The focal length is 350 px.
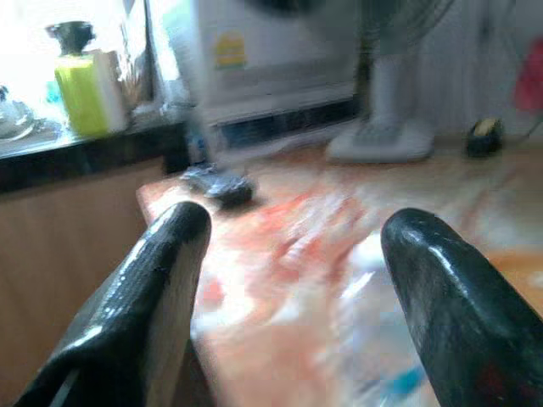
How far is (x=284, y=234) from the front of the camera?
49.3 centimetres

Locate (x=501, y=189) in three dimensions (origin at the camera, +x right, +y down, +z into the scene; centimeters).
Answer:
(36.4, -2.2, 55.0)

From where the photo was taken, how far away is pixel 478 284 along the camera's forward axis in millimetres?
65

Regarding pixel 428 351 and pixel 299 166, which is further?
pixel 299 166

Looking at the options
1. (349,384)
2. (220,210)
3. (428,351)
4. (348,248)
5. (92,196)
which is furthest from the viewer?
(92,196)

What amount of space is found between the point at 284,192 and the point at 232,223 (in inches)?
5.76

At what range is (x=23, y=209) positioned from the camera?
88.9 cm

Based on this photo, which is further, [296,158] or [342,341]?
[296,158]

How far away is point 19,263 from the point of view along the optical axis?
0.916 metres

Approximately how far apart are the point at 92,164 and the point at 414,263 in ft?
3.345

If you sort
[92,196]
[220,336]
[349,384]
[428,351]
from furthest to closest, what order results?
1. [92,196]
2. [220,336]
3. [349,384]
4. [428,351]

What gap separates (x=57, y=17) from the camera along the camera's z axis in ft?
3.622

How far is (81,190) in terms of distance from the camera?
3.094 ft

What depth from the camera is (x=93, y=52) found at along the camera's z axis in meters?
0.921

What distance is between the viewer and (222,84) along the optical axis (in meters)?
0.971

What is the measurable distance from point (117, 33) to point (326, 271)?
3.303ft

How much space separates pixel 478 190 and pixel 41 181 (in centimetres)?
99.7

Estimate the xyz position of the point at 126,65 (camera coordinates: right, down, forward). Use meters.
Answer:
(-0.427, -0.401, 1.005)

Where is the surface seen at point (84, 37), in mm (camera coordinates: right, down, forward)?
(-589, -516, 1074)

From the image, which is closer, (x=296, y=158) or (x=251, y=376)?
(x=251, y=376)

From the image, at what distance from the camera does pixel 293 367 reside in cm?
27.2

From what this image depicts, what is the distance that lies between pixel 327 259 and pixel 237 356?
169mm

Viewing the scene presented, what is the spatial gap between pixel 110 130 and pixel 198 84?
0.942ft
